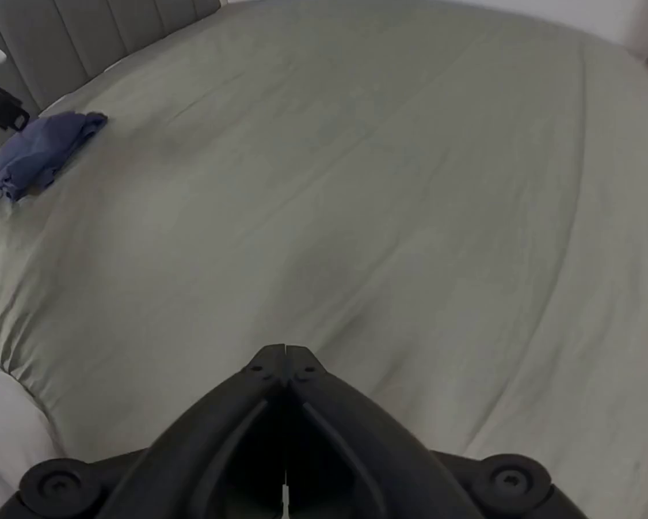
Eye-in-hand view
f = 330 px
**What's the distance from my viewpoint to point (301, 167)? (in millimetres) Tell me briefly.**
309 mm or so.

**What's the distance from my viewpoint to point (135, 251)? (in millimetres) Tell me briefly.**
267 mm or so.

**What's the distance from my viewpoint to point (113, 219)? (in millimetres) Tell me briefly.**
294 mm or so.

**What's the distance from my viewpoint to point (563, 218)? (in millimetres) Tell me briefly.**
245 mm or so.

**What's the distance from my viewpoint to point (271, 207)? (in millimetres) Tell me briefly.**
282 mm or so.

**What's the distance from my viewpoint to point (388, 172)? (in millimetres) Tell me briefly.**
294 mm or so.

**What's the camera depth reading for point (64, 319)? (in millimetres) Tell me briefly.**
I'd say 230 mm.

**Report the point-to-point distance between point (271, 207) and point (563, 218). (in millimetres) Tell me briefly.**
About 265 mm apart.

